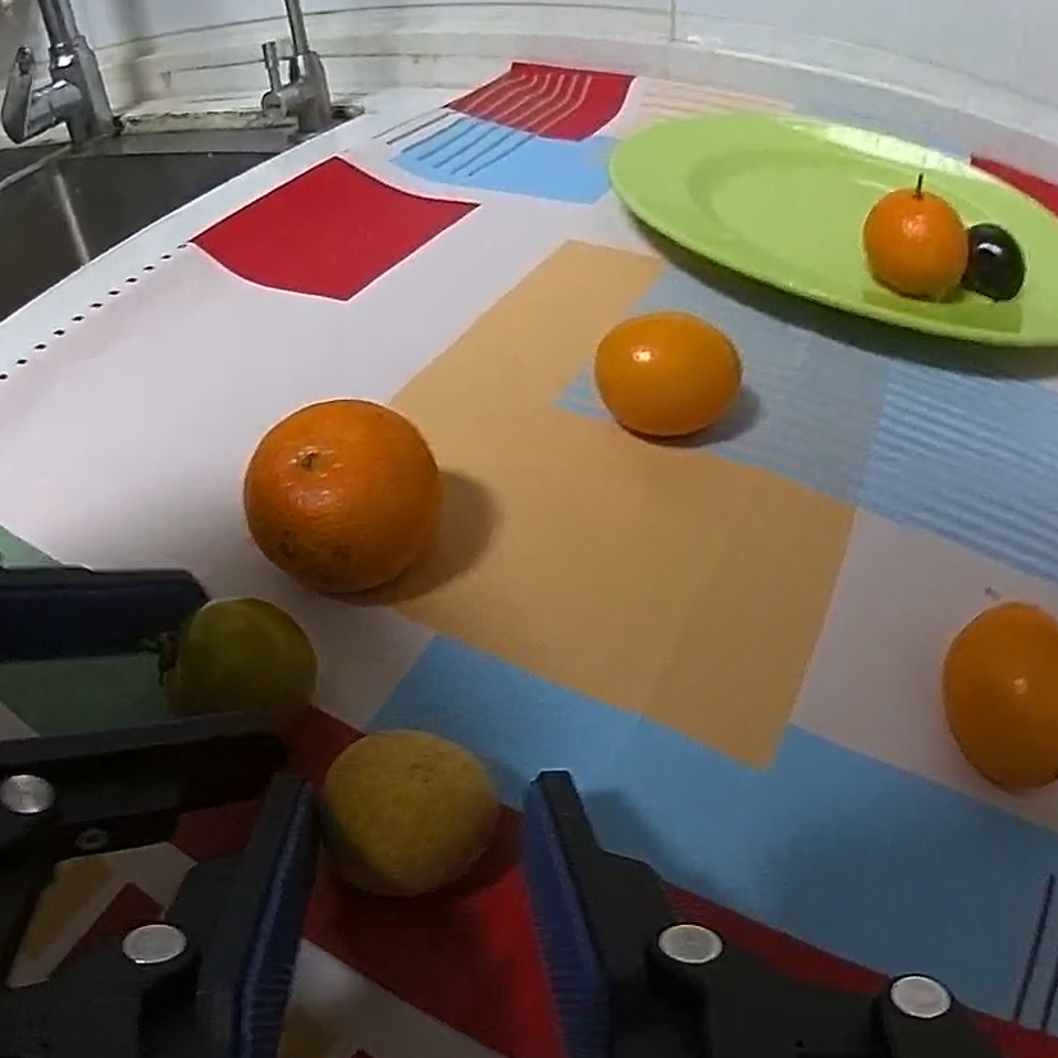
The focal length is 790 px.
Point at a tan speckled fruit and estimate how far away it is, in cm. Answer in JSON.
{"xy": [410, 808], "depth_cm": 11.4}
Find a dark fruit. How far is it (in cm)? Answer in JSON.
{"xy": [994, 270], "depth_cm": 21.2}
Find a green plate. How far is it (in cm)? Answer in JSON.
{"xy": [760, 195], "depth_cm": 28.4}
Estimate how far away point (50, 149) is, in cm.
60.4
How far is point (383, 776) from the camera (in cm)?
11.7
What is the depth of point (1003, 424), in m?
0.185
